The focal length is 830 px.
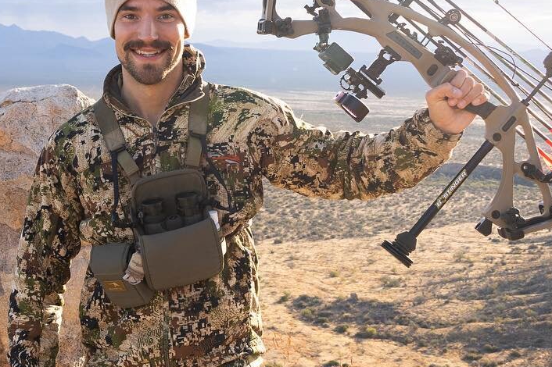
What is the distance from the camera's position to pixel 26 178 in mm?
6652

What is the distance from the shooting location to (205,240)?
3.07m

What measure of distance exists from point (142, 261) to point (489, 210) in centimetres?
215

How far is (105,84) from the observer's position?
3.48m

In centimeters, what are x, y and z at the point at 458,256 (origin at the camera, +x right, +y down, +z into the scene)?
(755, 304, 3521)

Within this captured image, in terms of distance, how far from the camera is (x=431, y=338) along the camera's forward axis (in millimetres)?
23640

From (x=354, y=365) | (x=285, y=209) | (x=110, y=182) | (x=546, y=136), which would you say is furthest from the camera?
(x=285, y=209)

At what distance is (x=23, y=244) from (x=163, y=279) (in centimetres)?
75

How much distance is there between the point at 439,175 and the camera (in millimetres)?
61981

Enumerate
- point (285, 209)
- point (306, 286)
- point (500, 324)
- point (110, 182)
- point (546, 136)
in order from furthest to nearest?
point (285, 209) → point (306, 286) → point (500, 324) → point (546, 136) → point (110, 182)

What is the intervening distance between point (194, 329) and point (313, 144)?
880mm

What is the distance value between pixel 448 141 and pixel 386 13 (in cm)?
154

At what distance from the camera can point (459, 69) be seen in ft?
11.4

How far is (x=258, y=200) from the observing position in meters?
3.38

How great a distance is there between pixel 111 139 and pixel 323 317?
2337 cm

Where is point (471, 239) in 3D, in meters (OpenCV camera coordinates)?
(9.06, 2.61, 39.57)

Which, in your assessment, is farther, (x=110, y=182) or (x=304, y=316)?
(x=304, y=316)

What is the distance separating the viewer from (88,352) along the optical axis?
3.40 metres

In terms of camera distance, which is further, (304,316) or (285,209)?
(285,209)

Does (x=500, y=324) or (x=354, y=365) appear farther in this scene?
(x=500, y=324)

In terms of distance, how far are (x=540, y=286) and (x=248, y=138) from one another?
88.5 ft

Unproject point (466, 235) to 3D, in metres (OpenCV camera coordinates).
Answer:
(9.08, 2.49, 40.64)

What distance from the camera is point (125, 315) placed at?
10.8ft
